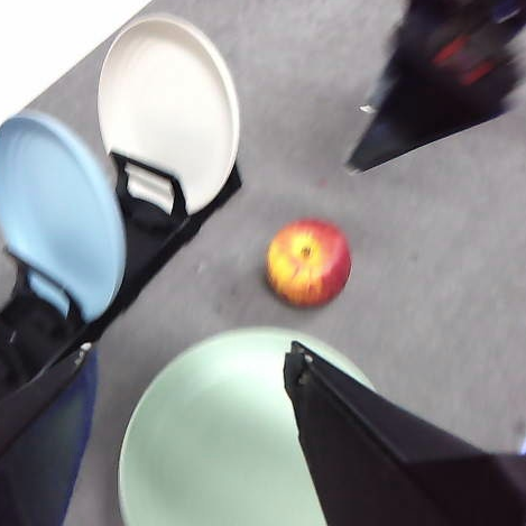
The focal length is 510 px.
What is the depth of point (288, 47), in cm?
74.0
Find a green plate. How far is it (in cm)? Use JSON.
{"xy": [218, 437], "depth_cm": 41.0}
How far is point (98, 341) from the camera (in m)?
0.507
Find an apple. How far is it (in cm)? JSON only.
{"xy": [307, 263], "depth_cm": 42.1}
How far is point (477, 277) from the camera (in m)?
0.438
